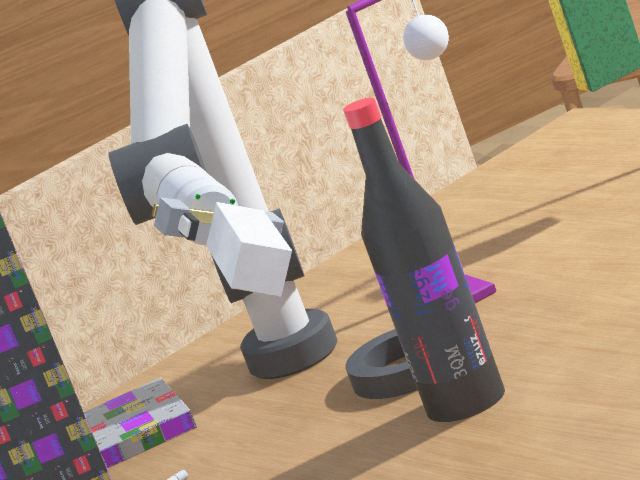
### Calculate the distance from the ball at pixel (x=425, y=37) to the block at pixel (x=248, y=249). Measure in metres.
0.51

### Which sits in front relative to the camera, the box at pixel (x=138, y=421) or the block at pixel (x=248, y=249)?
block

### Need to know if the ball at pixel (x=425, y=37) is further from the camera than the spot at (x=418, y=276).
Yes

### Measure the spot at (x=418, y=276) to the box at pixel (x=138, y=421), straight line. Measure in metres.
0.41

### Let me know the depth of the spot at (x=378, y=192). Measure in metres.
2.02

